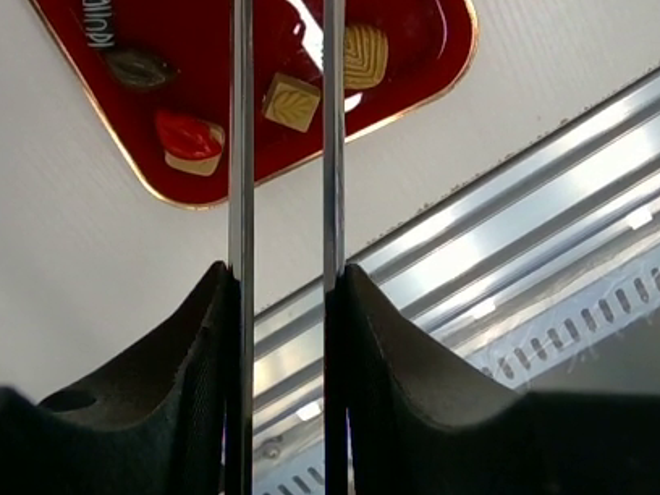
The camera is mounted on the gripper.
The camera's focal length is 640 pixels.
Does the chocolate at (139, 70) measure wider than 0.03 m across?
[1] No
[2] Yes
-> [1] No
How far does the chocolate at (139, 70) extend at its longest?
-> 1.1 in
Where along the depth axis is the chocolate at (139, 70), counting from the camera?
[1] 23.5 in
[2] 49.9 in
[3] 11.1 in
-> [3] 11.1 in
